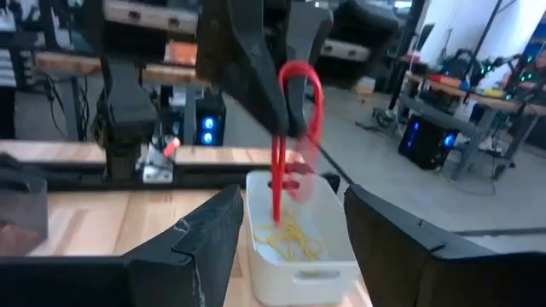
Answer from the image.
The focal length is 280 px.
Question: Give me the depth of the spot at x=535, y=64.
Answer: 309.1cm

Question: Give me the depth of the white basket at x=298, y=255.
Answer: 41.8cm

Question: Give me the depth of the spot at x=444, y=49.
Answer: 382.3cm

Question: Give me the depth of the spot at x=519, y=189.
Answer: 288.5cm

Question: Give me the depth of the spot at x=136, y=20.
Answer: 14.8cm

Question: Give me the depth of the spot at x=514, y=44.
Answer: 342.7cm

